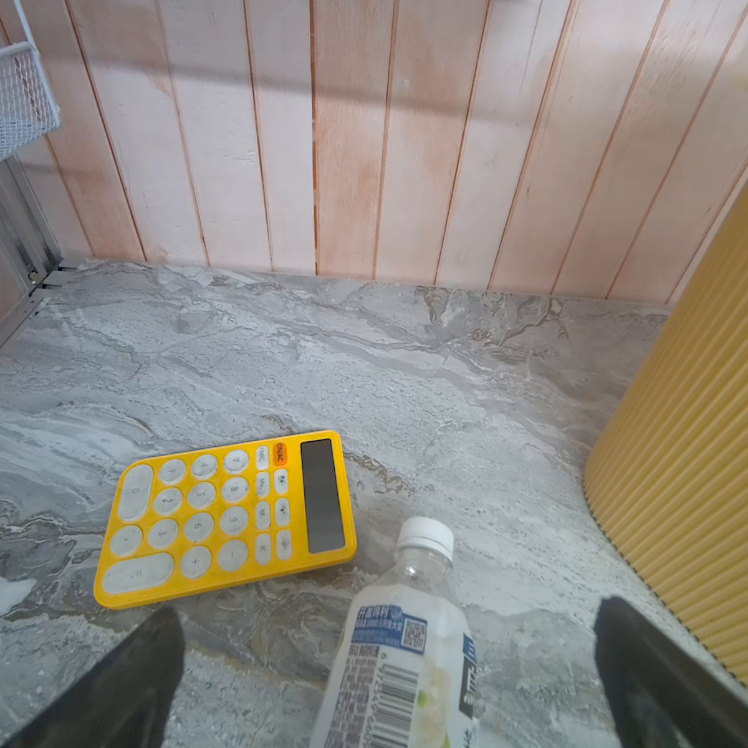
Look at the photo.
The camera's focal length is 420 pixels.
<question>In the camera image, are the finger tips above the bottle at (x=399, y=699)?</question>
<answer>Yes.</answer>
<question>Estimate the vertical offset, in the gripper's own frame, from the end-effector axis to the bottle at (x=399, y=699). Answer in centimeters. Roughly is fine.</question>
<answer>The up/down move of the end effector in its own frame that lines it up with the bottle at (x=399, y=699) is 8 cm down.</answer>
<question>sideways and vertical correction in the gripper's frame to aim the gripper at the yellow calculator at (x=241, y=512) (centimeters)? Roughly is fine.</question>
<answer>Move the gripper 9 cm left and 9 cm down.</answer>
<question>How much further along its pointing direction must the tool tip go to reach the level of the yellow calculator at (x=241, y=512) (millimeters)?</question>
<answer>I'd say 125 mm.</answer>
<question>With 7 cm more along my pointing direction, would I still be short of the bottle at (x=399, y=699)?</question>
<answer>no</answer>
